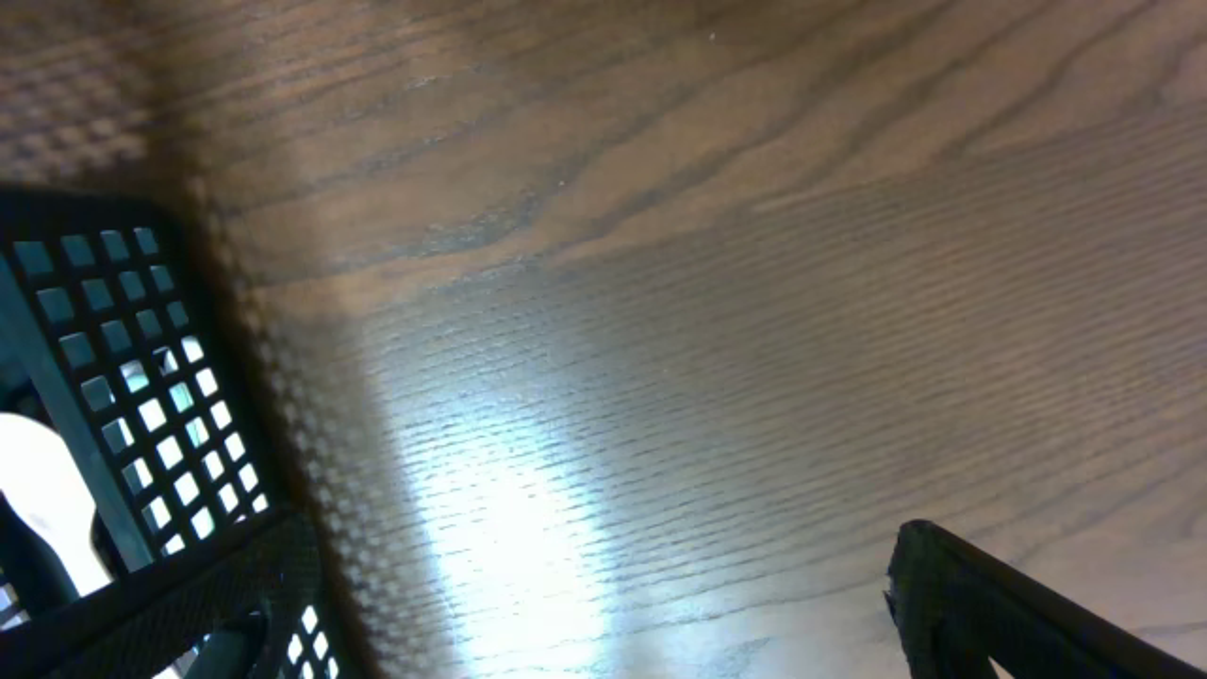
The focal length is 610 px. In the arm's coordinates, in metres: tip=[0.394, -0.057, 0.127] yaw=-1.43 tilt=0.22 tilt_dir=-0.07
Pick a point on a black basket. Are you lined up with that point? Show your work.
Black basket: pixel (110, 323)
Spot straight below the gripper: (583, 350)
Error right in the image ≈ -0.132 m
Error up in the image ≈ 0.022 m
Image right, in the arm's axes = (cos(yaw), sin(yaw)) = (cos(-1.43), sin(-1.43)) = (0.140, -0.990)
Image up, in the arm's axes = (-sin(yaw), cos(yaw)) = (0.990, 0.140)
Move = error right * image right + error up * image up = -0.132 * (0.140, -0.990) + 0.022 * (0.990, 0.140) = (0.003, 0.134) m
New position = tip + move = (0.394, -0.057) + (0.003, 0.134) = (0.397, 0.077) m
Distance to move = sqrt(0.003^2 + 0.134^2) = 0.134 m
Lined up (within 0.02 m)? 0.134 >= 0.02, so no
